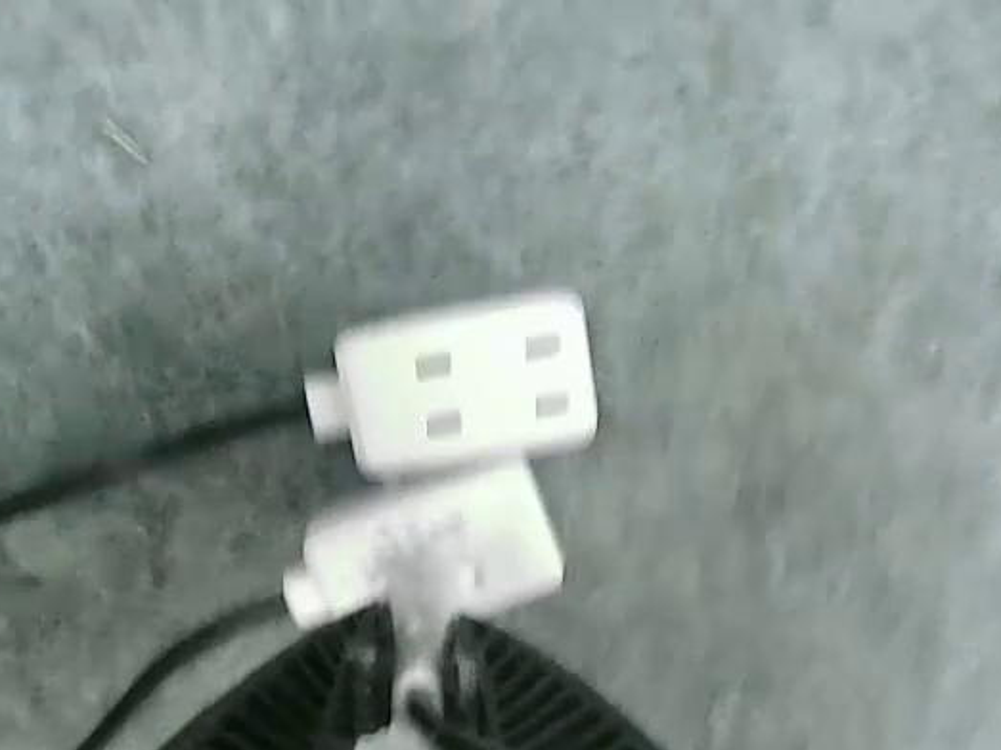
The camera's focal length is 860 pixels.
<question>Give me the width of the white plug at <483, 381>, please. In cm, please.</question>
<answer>3.1</answer>
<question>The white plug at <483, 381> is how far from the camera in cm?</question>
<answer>17.2</answer>
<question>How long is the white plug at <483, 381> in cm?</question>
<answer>5.8</answer>
